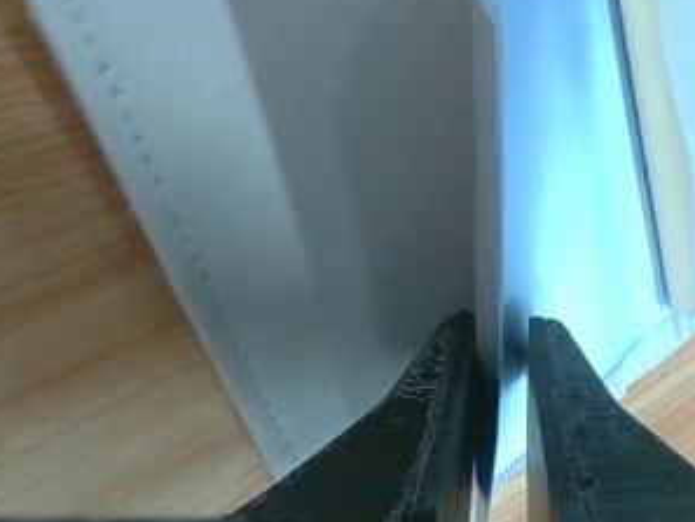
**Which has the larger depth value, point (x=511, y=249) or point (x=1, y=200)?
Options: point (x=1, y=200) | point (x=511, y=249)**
point (x=511, y=249)

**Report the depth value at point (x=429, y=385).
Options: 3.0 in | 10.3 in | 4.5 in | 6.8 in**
4.5 in

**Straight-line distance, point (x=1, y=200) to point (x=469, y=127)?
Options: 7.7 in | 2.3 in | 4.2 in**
2.3 in

